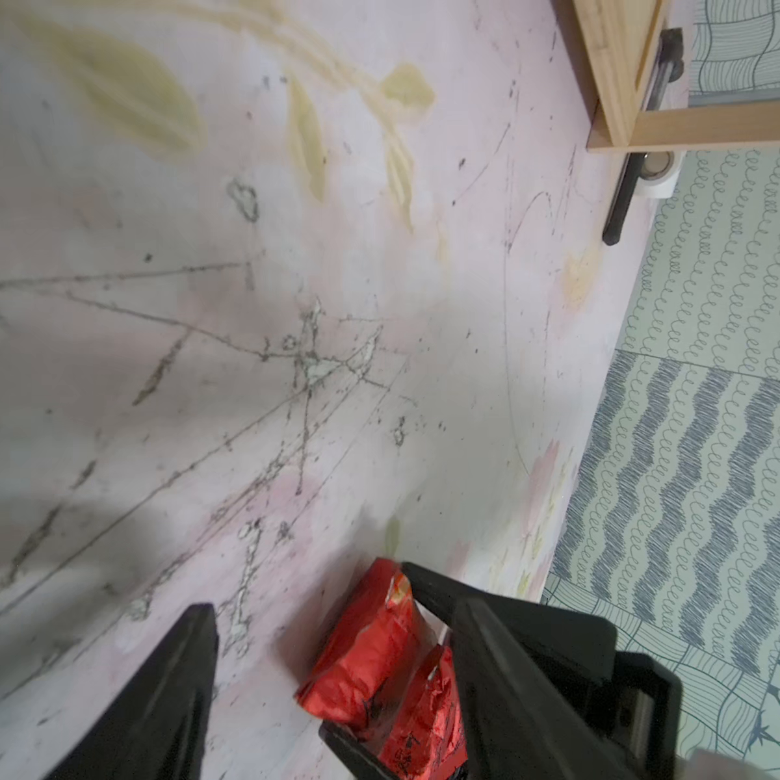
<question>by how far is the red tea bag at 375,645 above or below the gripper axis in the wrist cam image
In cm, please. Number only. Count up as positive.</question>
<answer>-6.2</answer>
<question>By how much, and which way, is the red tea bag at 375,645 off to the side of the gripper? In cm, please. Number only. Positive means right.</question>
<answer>1.4</answer>
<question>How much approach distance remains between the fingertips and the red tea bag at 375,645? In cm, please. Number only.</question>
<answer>3.7</answer>
